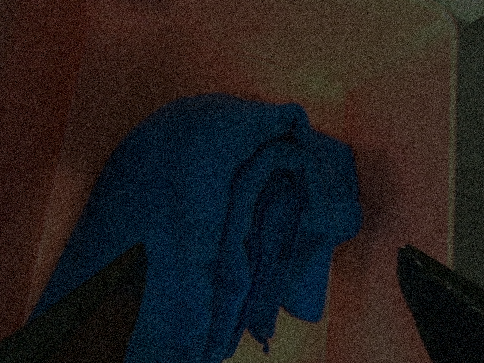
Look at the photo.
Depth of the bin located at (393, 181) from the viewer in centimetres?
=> Around 20.5 centimeters
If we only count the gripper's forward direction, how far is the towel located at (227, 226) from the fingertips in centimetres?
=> Around 5.9 centimeters
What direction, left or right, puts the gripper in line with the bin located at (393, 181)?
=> Right
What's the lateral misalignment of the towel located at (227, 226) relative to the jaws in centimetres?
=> Left 1.7 centimeters
